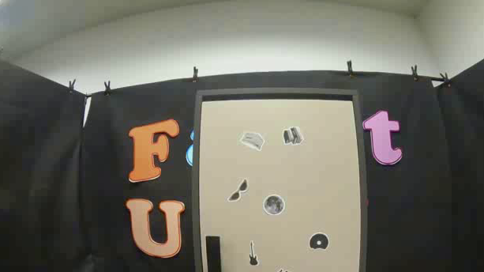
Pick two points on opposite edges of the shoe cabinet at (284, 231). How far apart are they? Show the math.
Real size ≈ 35.1 cm
Opposite edges: (198, 233), (367, 230)
Apparent size = √((367 − 198)² + (233 − 230)²) = 169 px
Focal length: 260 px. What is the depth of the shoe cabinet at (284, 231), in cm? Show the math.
Depth = focal length × real size ÷ apparent size = 260 × 35.1 ÷ 169 = 54.0 cm
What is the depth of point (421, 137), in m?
1.125
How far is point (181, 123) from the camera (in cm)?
110.7
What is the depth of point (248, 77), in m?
1.183
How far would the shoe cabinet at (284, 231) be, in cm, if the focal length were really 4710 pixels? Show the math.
Depth = focal length × real size ÷ apparent size = 4710 × 35.1 ÷ 169 = 978.2 cm
